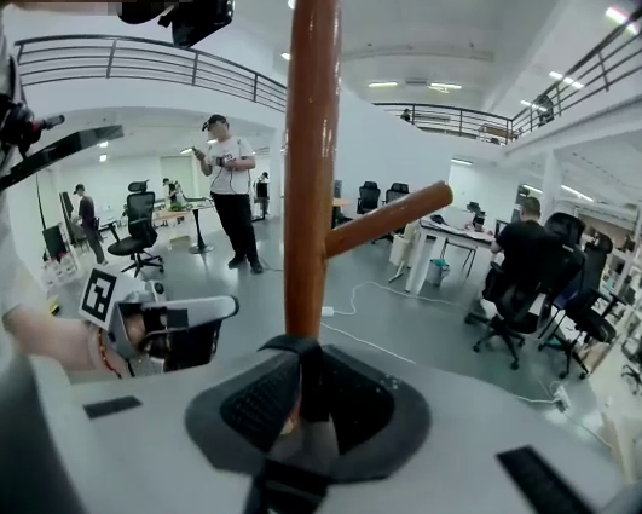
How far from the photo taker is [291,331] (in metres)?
0.14

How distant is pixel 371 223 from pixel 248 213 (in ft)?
6.96

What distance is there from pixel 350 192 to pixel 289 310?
4.42 metres

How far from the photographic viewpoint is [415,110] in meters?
4.29

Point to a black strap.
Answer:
(276,487)

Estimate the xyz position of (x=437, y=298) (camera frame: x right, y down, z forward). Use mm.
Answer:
(1417, 496, 2025)

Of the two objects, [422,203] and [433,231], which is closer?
[422,203]

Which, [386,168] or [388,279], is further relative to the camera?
[386,168]

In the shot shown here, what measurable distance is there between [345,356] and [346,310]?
1752mm

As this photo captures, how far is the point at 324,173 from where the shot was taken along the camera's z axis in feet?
0.33

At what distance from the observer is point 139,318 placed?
13.2cm

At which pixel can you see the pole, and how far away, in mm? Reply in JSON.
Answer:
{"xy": [312, 144], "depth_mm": 108}

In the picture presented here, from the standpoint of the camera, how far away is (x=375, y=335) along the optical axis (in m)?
1.49

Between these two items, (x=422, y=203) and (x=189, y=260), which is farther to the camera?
(x=189, y=260)

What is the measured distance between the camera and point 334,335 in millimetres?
1462

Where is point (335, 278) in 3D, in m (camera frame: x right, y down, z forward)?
(0.184, 0.273, 2.279)

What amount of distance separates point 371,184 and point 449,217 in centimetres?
241.3

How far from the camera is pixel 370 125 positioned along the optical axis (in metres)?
3.60

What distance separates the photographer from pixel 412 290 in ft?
7.00
